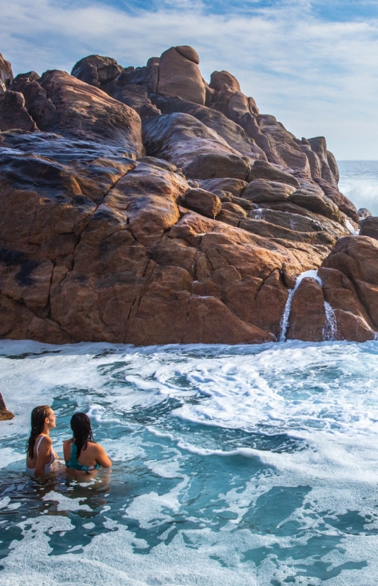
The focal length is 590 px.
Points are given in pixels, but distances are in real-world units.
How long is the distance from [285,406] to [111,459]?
2.44 m

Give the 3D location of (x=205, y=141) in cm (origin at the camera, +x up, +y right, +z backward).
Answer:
(512, 58, -1998)

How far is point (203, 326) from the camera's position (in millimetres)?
10310

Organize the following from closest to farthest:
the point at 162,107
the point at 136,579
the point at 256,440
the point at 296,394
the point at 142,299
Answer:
1. the point at 136,579
2. the point at 256,440
3. the point at 296,394
4. the point at 142,299
5. the point at 162,107

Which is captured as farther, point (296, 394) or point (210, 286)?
point (210, 286)

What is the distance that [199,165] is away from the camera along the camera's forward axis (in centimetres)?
1669

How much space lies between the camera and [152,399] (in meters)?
7.67

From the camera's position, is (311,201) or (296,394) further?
(311,201)

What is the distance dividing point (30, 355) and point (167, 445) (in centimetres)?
451

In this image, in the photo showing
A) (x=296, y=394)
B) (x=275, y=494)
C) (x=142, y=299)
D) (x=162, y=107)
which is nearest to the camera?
(x=275, y=494)

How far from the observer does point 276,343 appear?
10.1 meters

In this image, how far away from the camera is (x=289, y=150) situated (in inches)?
1131

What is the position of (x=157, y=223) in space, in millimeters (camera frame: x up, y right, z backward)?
(1331, -589, -11259)

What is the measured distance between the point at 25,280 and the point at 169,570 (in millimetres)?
7906

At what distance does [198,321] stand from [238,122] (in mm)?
19415

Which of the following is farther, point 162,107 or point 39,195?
point 162,107

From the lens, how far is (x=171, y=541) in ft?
13.6

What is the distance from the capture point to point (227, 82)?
30279 mm

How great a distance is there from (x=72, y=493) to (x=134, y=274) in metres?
6.12

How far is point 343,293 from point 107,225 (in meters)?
4.54

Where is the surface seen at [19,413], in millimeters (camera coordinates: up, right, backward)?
(-1466, -2053, -7115)

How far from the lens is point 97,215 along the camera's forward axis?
36.8ft

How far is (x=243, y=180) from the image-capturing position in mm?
16033
